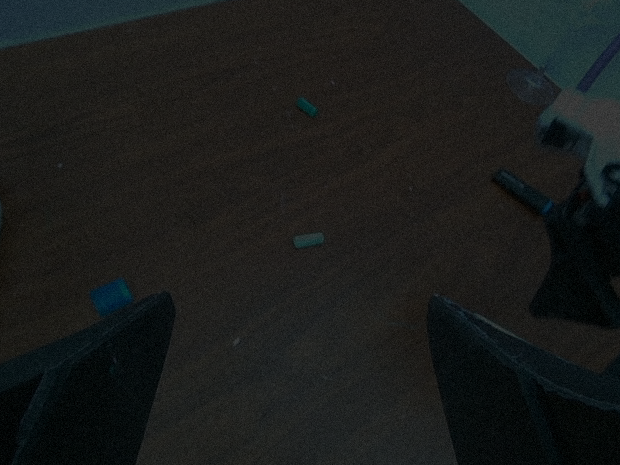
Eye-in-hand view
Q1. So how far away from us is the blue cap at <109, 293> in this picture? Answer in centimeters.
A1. ~39.4 cm.

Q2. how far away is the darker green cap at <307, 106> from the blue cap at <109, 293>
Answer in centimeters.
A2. ~32.8 cm.

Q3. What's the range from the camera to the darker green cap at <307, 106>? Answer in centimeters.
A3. ~56.6 cm.

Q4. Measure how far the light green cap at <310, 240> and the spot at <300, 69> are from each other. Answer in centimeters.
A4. ~28.0 cm.

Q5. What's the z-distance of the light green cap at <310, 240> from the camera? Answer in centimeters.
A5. ~46.6 cm.

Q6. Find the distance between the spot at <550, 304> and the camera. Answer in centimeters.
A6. ~33.6 cm.

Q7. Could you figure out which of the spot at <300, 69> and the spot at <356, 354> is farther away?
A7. The spot at <300, 69>.

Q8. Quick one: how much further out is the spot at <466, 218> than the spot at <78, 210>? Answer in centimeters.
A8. ~7.3 cm.

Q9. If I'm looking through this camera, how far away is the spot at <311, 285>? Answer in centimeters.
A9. ~44.6 cm.

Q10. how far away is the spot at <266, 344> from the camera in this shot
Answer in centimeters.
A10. ~40.9 cm.

